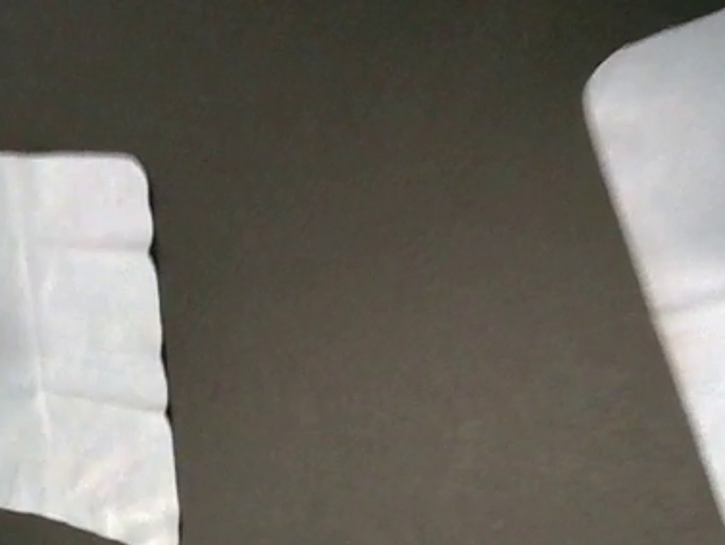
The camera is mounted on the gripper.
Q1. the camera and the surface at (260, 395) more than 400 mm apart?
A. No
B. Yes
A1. A

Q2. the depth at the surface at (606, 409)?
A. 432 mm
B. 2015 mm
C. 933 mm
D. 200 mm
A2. D

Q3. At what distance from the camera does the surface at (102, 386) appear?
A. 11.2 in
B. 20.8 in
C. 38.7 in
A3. A

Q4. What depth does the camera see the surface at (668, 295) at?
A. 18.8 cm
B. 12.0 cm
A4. A

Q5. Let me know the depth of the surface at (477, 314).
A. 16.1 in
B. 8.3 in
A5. B

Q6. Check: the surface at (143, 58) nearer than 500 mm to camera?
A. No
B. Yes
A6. B

